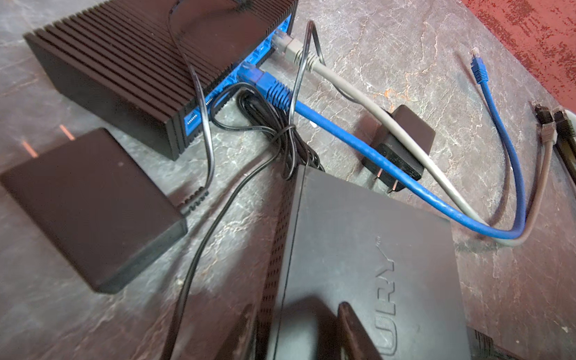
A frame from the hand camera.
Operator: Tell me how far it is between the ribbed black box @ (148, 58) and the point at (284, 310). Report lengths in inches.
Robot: About 4.7 in, straight-line.
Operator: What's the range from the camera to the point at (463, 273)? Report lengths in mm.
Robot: Maybe 162 mm.
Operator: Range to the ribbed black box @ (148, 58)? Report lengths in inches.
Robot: I'd say 4.5 in.
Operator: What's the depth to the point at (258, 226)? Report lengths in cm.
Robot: Roughly 12.7 cm.
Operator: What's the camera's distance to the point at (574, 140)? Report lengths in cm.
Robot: Around 28.4 cm.
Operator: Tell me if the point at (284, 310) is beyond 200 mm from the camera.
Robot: no
